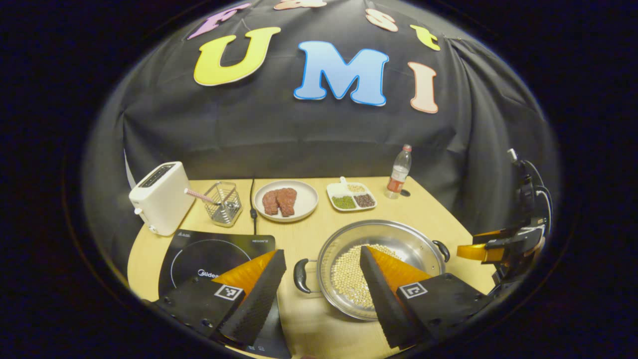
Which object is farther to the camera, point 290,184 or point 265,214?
point 290,184

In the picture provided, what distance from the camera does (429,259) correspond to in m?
0.252

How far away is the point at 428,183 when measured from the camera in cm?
78.1

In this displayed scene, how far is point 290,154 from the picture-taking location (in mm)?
600

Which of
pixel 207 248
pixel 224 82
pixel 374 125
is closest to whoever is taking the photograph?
pixel 207 248

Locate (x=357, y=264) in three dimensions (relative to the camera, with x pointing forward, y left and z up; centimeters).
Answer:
(30.8, -8.8, -21.5)

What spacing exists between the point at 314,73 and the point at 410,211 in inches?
25.73

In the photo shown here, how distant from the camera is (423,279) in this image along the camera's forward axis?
70mm

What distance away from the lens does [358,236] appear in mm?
352

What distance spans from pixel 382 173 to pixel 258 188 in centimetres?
55.8

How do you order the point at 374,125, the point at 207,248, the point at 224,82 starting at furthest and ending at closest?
the point at 374,125, the point at 224,82, the point at 207,248

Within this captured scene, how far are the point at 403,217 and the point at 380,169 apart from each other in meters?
0.300

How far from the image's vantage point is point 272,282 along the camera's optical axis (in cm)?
10.1

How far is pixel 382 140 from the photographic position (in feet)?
1.993

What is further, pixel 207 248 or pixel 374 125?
pixel 374 125

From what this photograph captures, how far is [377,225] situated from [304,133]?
0.423 m

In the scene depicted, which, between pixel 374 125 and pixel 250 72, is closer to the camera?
pixel 250 72

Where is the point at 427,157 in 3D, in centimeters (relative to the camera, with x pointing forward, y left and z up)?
(68.7, -57.4, 13.5)

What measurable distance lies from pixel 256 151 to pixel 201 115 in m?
0.291

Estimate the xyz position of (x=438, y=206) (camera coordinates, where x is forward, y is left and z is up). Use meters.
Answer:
(0.526, -0.509, -0.124)

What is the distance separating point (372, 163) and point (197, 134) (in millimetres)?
755

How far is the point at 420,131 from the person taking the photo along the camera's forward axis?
59.9 centimetres

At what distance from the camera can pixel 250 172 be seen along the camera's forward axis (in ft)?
2.048
